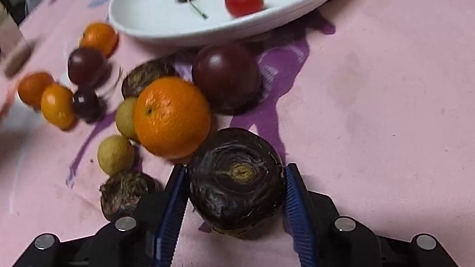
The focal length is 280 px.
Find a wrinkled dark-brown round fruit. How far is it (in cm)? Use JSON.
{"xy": [236, 187], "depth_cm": 10.5}
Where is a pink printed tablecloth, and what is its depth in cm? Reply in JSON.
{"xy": [417, 86], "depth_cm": 14.0}
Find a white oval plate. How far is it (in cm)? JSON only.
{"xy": [153, 20], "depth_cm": 25.8}
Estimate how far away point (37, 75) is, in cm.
23.6
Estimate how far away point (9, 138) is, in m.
0.233
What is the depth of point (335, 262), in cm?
6.4
